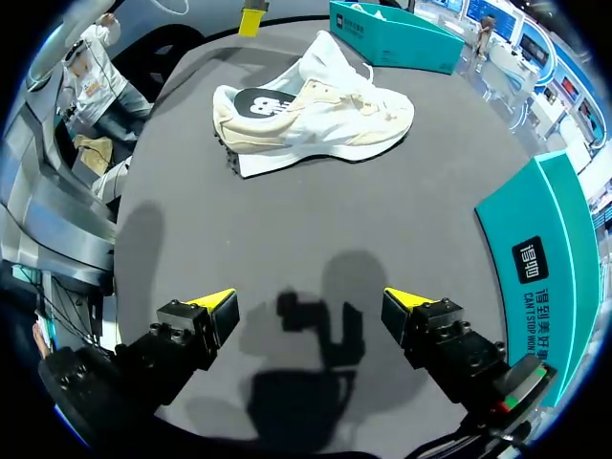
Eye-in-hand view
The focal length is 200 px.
> which one is more distant the surface at 247,384 or the surface at 444,176
Answer in a sentence.
Looking at the surface at 247,384 and the surface at 444,176, the one further back is the surface at 444,176.
> How far back is the surface at 250,205 relative to the surface at 220,121, as seen by the camera? Answer in a sentence.
The front-to-back separation from the surface at 220,121 back to the surface at 250,205 is 61 millimeters.
> Do you think the surface at 405,249 or the surface at 187,130 is closer to the camera? Answer in a sentence.
Comparing how far the surface at 405,249 and the surface at 187,130 are from the camera, the nearer is the surface at 405,249.
> The surface at 367,101 is how far from the camera? Answer in a sentence.
The surface at 367,101 appears at a camera distance of 216 millimeters.
